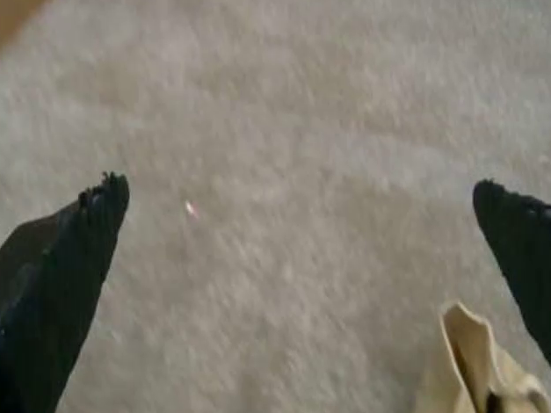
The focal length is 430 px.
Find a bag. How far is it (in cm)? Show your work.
Location: (483, 412)
Edges: (421, 385), (542, 387)
Apparent size = √((542 − 421)² + (387 − 385)²) = 121 px
Actual size ≈ 6.7 cm
Depth = focal length × actual size ÷ apparent size = 430 × 6.7 ÷ 121 = 23.8 cm
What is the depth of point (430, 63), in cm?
49.4
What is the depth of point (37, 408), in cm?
7.9
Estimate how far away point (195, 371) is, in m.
0.28
